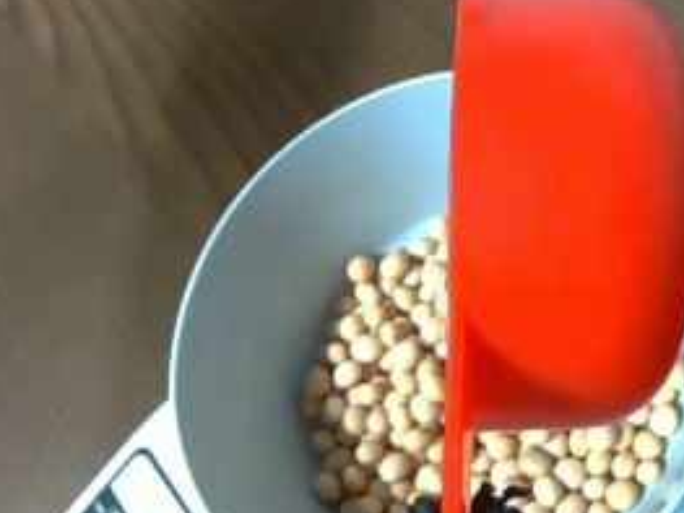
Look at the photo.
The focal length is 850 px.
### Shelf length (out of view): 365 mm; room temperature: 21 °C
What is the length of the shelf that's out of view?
The shelf is listed as 365 mm long.

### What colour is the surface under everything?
Dark brown

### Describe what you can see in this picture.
A round, pale bowl holds a pile of small beige, bean-like pieces, and a bright red scoop-like object covers much of the right side. The bowl seems to sit on or next to a white device, part of which shows at the bottom left. All of this is on a brown surface.

### How far does the red measuring scoop at (x=576, y=209) lie from the point of view of this shot?
It's about 9.3 centimeters away.

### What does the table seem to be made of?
It seems to be made of wood, as a grain pattern is visible.

